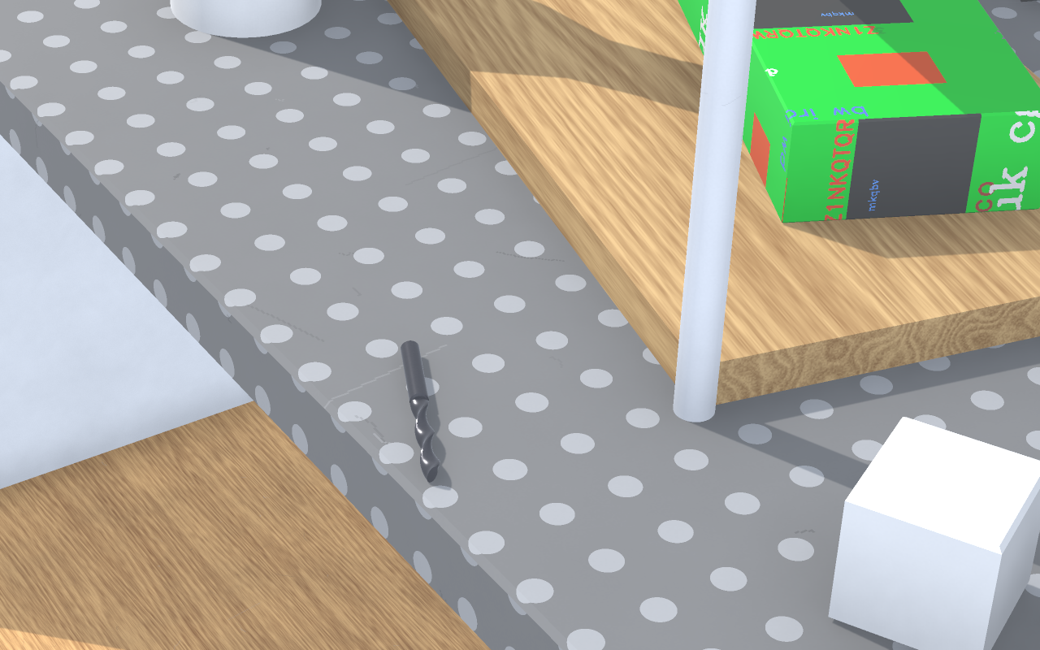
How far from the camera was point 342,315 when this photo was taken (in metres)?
0.739

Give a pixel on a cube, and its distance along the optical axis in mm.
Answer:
(937, 540), 593 mm

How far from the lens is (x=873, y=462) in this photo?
0.614 meters

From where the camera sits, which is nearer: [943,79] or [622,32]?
[943,79]

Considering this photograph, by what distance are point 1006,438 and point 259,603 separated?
40.15 inches

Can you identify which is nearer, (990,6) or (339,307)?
(339,307)

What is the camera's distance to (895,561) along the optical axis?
60.3 cm

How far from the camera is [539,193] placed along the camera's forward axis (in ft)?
2.618

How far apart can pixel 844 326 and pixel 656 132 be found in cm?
13.0

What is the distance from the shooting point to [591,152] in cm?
79.8

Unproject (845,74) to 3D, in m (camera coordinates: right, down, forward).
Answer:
(0.109, -0.084, 0.771)

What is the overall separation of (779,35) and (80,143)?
0.252 m

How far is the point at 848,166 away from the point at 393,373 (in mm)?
167

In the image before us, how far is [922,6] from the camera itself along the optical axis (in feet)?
2.673

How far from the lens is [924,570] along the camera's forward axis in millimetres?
600

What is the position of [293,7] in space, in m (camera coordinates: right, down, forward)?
(-0.088, -0.124, 0.898)

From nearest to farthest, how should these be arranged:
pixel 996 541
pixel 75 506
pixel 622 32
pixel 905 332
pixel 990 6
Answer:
pixel 996 541 < pixel 905 332 < pixel 622 32 < pixel 990 6 < pixel 75 506

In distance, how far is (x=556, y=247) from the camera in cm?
77.7
